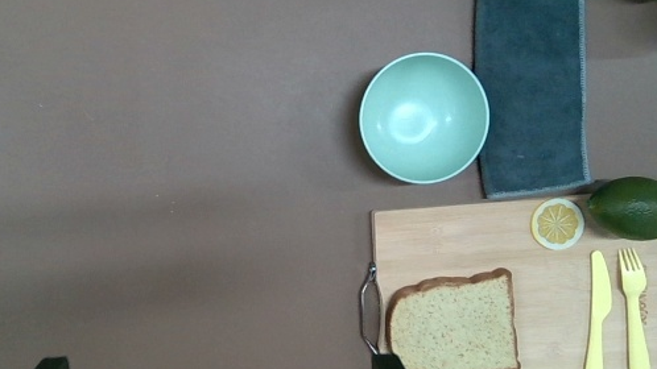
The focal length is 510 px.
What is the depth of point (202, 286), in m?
0.581
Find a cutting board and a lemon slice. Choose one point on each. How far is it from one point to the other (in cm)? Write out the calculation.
Cutting board: pixel (421, 244), depth ≈ 57.0 cm
Lemon slice: pixel (557, 220), depth ≈ 56.6 cm
Offset across the image ≈ 15.4 cm
Depth offset = 57.0 - 56.6 = 0.4 cm
Total distance = √(offset across the image² + depth offset²) = √(15.4² + 0.4²) = 15.4 cm
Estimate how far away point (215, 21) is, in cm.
56.1
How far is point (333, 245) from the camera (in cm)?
58.0
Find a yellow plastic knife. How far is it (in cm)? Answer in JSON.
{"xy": [600, 281], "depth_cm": 57.2}
